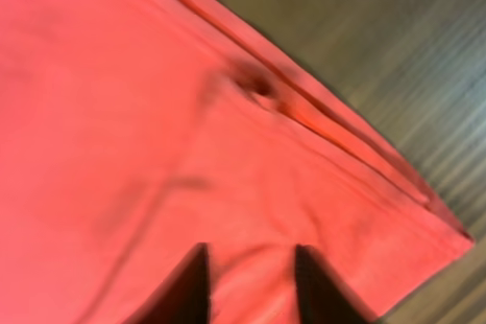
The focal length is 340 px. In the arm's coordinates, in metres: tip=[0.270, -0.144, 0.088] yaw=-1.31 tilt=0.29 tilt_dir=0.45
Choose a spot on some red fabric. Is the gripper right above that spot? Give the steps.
Red fabric: pixel (139, 137)
Spot straight below the gripper: (269, 172)
Offset right in the picture ≈ -0.074 m
Offset up in the picture ≈ 0.019 m
Picture right, in the arm's axes = (cos(yaw), sin(yaw)) = (cos(-1.31), sin(-1.31)) = (0.258, -0.966)
Picture up, in the arm's axes = (-sin(yaw), cos(yaw)) = (0.966, 0.258)
Move = offset right × picture right + offset up × picture up = -0.074 × (0.258, -0.966) + 0.019 × (0.966, 0.258) = (-0.001, 0.076) m
Target = tip + move = (0.270, -0.144) + (-0.001, 0.076) = (0.269, -0.068) m
Length of the move = √((-0.001)² + 0.076²) = 0.076 m
Lined up (within 0.02 m)? 0.076 ≥ 0.02, so no
